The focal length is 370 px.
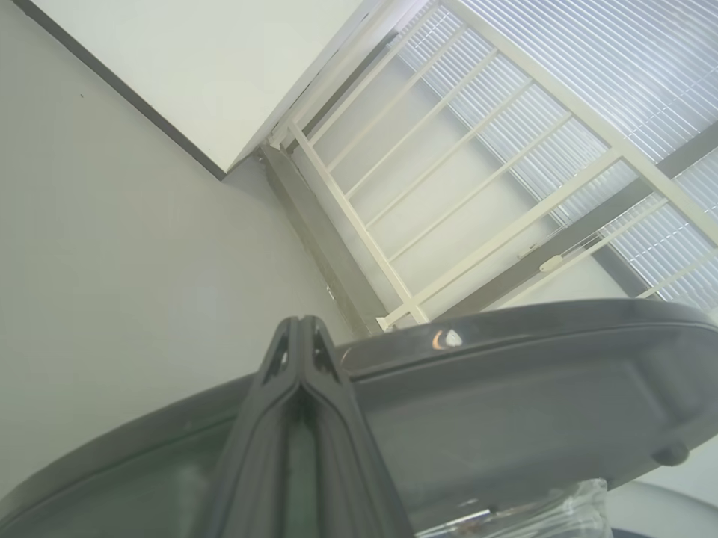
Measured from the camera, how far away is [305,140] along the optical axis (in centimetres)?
171.2

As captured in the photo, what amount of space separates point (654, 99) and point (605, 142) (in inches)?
8.38

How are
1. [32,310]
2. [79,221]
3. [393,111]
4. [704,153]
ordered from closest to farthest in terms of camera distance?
[32,310], [79,221], [704,153], [393,111]

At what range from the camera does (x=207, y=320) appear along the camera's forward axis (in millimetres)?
895

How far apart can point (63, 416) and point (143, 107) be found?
48.37 inches

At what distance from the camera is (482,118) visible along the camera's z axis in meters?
1.386

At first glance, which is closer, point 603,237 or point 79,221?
point 79,221

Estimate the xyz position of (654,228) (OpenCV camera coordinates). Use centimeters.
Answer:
(88.0, -12.0, 117.8)

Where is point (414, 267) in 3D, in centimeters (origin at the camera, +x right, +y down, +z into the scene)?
(21.4, -0.4, 144.2)

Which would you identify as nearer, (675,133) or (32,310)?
(32,310)

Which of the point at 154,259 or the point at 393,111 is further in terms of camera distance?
the point at 393,111

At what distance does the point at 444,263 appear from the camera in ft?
4.584

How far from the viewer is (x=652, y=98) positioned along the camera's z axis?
1.247 meters

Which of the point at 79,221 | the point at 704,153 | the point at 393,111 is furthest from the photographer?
the point at 393,111

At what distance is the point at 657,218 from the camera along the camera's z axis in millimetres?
1177

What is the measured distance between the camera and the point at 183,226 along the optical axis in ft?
3.497

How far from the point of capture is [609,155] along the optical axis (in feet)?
4.009

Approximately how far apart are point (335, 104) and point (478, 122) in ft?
2.152

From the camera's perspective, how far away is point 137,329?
72.4cm

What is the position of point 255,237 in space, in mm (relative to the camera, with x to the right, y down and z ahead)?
(-386, -119, 1347)

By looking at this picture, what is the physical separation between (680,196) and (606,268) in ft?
0.914

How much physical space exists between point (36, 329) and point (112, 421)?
0.213m

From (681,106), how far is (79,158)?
5.855 feet
